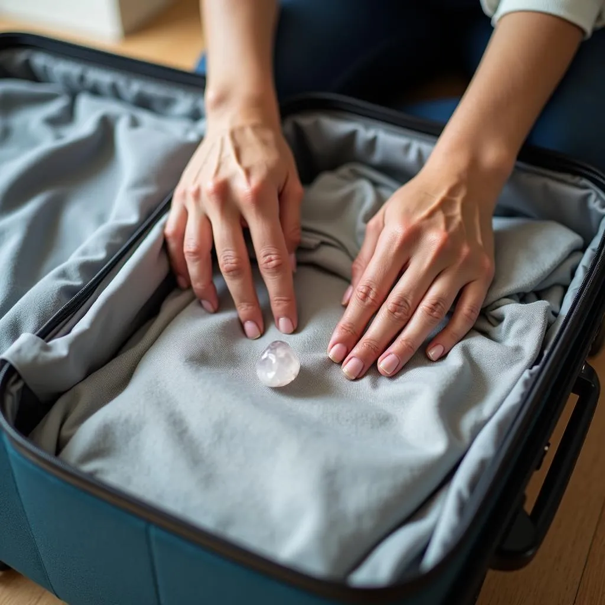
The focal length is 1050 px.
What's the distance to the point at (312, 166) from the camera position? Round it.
101 centimetres
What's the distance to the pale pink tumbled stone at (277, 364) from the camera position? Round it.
77 centimetres
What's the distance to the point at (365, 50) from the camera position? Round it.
108 centimetres
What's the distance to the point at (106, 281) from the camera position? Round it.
81 centimetres
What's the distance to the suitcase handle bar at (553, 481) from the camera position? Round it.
73 centimetres
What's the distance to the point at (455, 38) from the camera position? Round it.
114 centimetres
